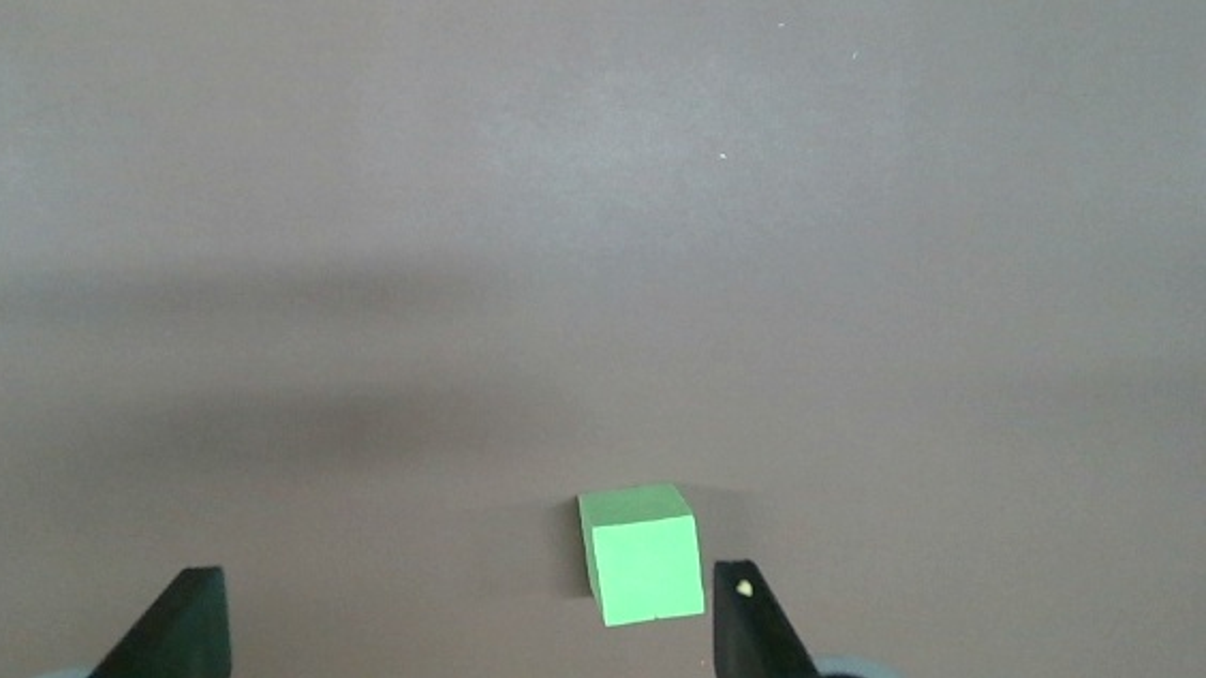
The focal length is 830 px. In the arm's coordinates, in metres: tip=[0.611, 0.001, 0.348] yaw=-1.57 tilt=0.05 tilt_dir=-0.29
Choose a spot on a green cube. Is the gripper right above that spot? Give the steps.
Green cube: at (638, 527)
Where the gripper would land: (496, 329)
Offset right in the image ≈ 0.080 m
Offset up in the image ≈ -0.107 m
Image right, in the arm's axes = (cos(yaw), sin(yaw)) = (cos(-1.57), sin(-1.57)) = (0.001, -1.000)
Image up, in the arm's axes = (-sin(yaw), cos(yaw)) = (1.000, 0.001)
Move = offset right * image right + offset up * image up = 0.080 * (0.001, -1.000) + (-0.107) * (1.000, 0.001) = (-0.107, -0.080) m
New position = tip + move = (0.611, 0.001) + (-0.107, -0.080) = (0.504, -0.079) m
Length of the move = sqrt((-0.107)^2 + (-0.080)^2) = 0.134 m
Lined up (within 0.02 m)? 0.134 >= 0.02, so no
